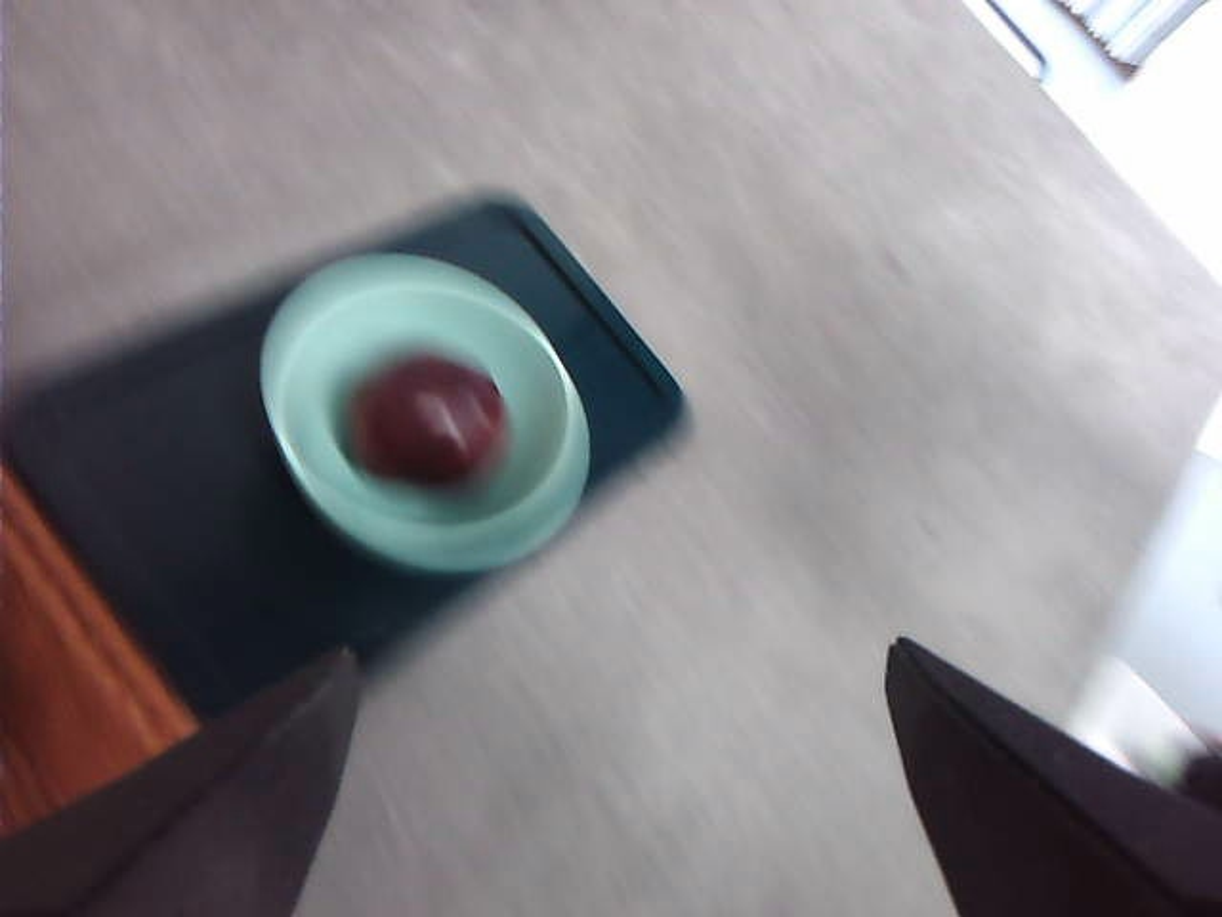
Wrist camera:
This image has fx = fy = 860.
The bowl has a width of 0.121 metres.
The estimated width of the plum is 0.064 metres.
